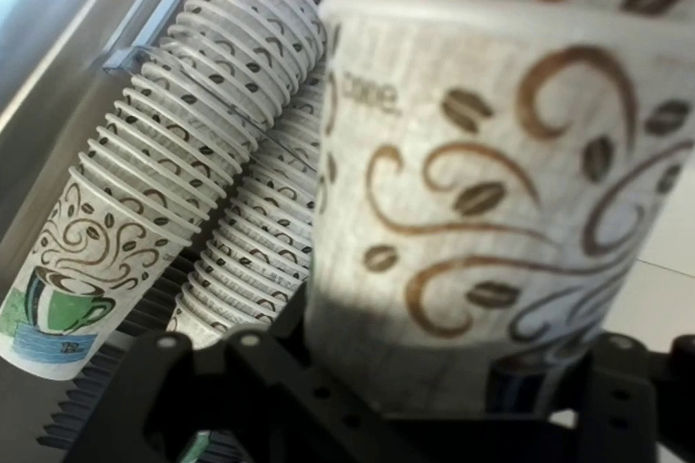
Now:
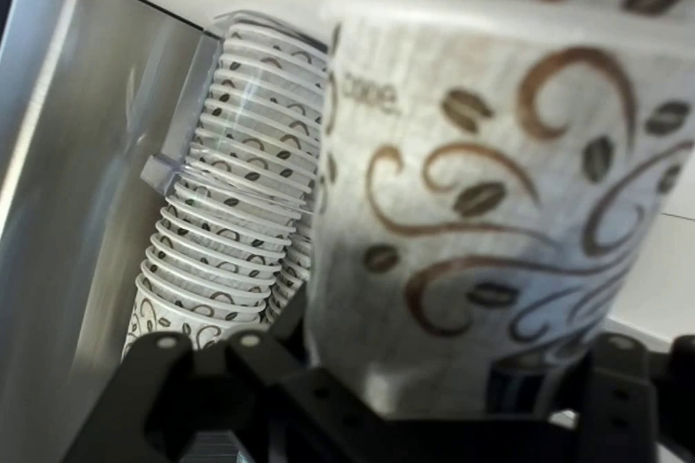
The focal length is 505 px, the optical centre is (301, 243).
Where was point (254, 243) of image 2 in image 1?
[202, 149]
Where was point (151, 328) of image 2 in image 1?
[71, 213]
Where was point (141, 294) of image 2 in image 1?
[72, 179]
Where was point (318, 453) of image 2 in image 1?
on the gripper
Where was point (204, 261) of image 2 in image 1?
[146, 152]
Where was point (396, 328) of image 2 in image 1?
moved
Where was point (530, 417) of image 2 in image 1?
on the gripper
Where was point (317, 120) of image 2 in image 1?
[295, 46]
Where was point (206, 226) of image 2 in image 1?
[156, 118]
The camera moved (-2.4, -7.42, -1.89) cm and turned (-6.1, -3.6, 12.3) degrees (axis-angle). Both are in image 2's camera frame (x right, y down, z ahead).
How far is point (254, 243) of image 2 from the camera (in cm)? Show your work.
In image 1: (202, 149)
Lens distortion: small
With the camera's turn undone = (202, 149) rotated by (6.1, 3.6, -12.3) degrees = (209, 114)
Disparity in y = 114 − 243 = -129 px
Pixels from centre = 114 − 243 = -129 px
Depth = (focal length × move down − pixels from centre × move ahead) ÷ disparity = (505 × (-7.42) − (-129) × (-1.89)) ÷ (-129) = (-3747.1 − 243.81) ÷ (-129) = -3990.91 ÷ (-129) = 30.9 cm
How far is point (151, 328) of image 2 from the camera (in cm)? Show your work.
In image 1: (71, 213)
Lens distortion: small
With the camera's turn undone = (71, 213) rotated by (6.1, 3.6, -12.3) degrees = (100, 206)
Disparity in y = 206 − 328 = -122 px
Pixels from centre = 206 − 243 = -37 px
Depth = (focal length × move down − pixels from centre × move ahead) ÷ disparity = (505 × (-7.42) − (-37) × (-1.89)) ÷ (-122) = (-3747.1 − 69.93) ÷ (-122) = -3817.03 ÷ (-122) = 31.3 cm
